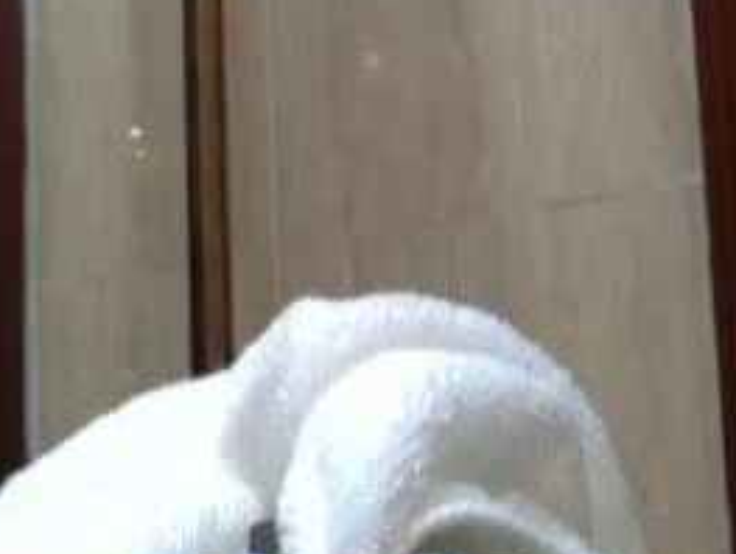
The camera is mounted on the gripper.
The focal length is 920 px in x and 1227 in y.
### Okay, the surface at (667,110) versus the surface at (250,40): which one's closer to the camera?
surface at (667,110)

### Depth reading at the surface at (661,463), in inches? No need to be exact. Just the number.
27

### Would you say the surface at (180,264) or the surface at (717,314) is farther from the camera?
surface at (180,264)

### Depth to the surface at (457,34), please. (Unit: inches) No need to be exact. Just the number.
31

### I'd like the distance from the camera to the surface at (645,328). (Unit: inches) No need to be exact. Just the number.
28

